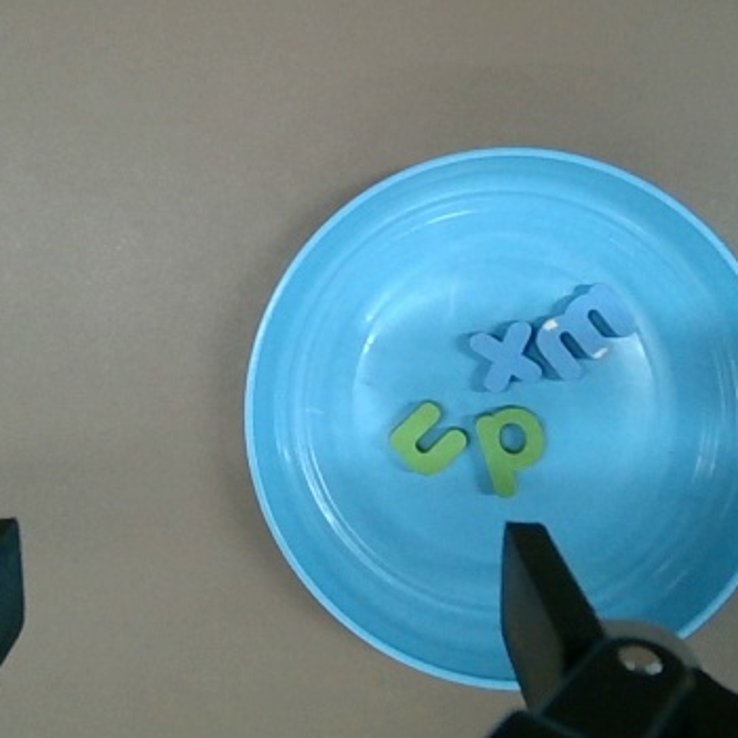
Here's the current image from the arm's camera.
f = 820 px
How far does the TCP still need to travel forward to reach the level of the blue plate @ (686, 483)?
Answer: The blue plate: 143 mm.
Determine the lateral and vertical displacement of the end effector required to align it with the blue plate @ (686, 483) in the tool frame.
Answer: Go 153 mm right and 36 mm down.
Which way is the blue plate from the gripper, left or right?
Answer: From what I can see, right.
